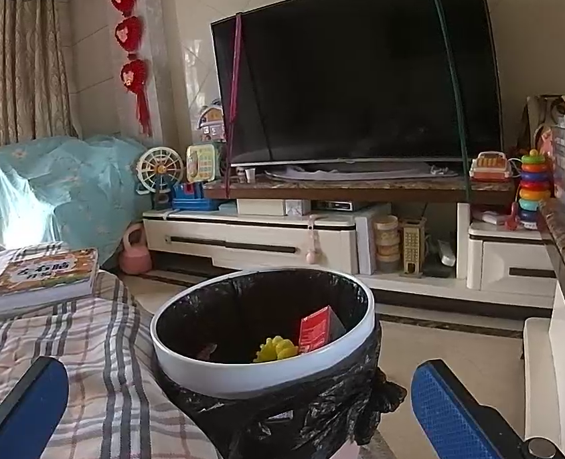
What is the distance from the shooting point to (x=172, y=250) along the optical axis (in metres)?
2.006

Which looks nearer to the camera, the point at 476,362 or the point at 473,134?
the point at 476,362

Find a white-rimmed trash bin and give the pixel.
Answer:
(262, 358)

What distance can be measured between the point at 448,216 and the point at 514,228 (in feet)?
1.203

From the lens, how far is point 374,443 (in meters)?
0.550

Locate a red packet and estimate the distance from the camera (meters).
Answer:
(317, 326), 0.368 meters

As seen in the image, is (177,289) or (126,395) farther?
(177,289)

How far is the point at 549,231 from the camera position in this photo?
734mm

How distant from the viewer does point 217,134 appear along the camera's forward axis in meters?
2.074

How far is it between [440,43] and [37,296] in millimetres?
1398

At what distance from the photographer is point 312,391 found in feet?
0.914

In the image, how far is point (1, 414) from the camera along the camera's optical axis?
68 mm

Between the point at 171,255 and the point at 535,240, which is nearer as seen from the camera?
the point at 535,240

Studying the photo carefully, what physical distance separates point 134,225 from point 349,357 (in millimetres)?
1949

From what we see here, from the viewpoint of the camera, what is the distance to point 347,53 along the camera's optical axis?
1.471 meters

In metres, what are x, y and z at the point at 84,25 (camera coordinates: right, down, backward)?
(-1.426, -1.542, -2.531)

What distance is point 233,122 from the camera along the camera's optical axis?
1750mm

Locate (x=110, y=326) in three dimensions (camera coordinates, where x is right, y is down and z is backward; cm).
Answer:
(-16.7, 9.5, -37.1)

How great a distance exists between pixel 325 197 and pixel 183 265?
86.6cm
